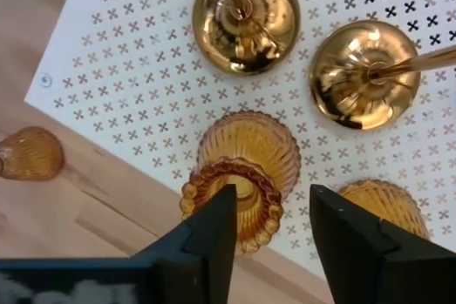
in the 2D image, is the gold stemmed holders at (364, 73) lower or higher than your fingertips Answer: higher
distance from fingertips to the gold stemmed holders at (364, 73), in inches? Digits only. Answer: 3.8
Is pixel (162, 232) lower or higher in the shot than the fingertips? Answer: lower
